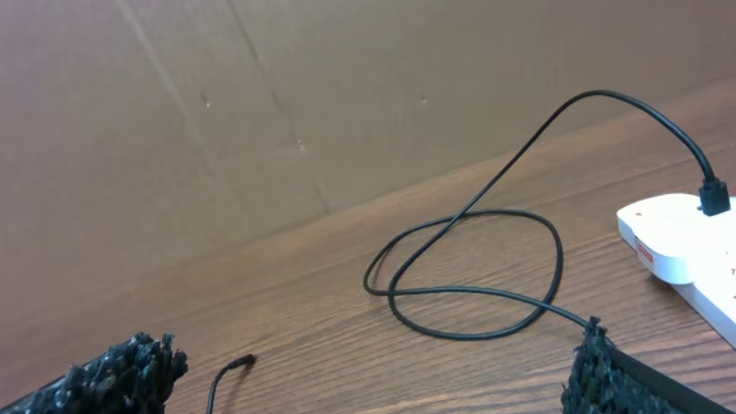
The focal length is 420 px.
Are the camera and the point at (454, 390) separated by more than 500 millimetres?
No.

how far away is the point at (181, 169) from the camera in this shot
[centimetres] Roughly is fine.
66

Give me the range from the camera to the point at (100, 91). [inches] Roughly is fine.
24

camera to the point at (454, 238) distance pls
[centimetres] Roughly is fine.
47

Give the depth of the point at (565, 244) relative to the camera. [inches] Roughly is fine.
15

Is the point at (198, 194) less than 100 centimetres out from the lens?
Yes.

